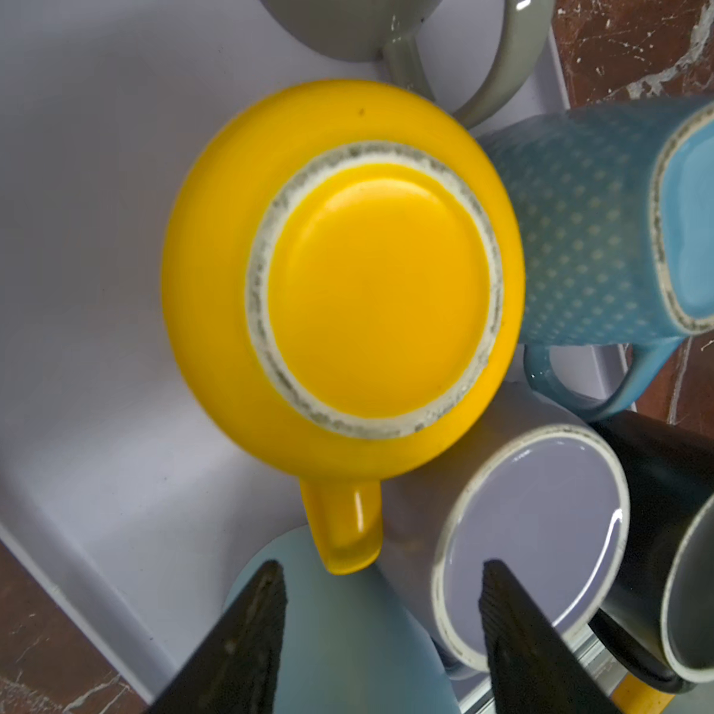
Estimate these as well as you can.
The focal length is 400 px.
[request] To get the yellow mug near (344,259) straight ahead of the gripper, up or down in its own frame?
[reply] up
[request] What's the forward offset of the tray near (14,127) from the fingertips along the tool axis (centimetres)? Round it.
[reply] 8 centimetres
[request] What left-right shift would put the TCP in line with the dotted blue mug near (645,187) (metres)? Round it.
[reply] right by 0.06 metres
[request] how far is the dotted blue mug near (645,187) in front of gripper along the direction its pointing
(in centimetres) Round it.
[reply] 3 centimetres
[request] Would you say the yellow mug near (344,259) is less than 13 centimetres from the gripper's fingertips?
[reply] yep
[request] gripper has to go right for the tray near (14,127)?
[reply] nope
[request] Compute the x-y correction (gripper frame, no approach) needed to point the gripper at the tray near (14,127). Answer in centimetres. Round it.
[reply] left by 11 centimetres and up by 9 centimetres
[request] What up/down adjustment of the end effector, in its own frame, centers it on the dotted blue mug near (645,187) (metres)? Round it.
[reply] up by 0.08 metres
